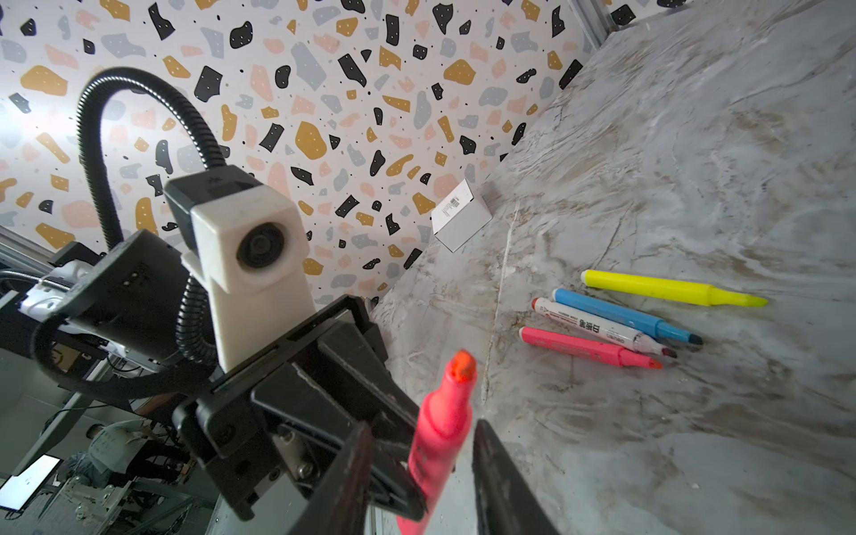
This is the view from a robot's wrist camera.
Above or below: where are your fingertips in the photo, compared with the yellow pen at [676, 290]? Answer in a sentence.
In the photo, the fingertips are below the yellow pen at [676, 290].

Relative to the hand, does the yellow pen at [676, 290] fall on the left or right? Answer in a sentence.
Relative to the gripper, the yellow pen at [676, 290] is on the right.

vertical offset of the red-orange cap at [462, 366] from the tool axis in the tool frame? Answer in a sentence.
Aligning the fingers with the red-orange cap at [462, 366], as seen in the wrist camera, takes a vertical move of 1.4 inches up.

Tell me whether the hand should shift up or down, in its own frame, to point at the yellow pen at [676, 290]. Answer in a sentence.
For pointing at the yellow pen at [676, 290], the required vertical shift in the gripper frame is down.

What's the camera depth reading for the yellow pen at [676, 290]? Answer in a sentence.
By my estimate, the yellow pen at [676, 290] is 8.9 inches from the camera.

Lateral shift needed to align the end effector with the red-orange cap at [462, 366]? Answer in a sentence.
The lateral offset of the red-orange cap at [462, 366] from the gripper fingertips is 0.4 inches to the right.

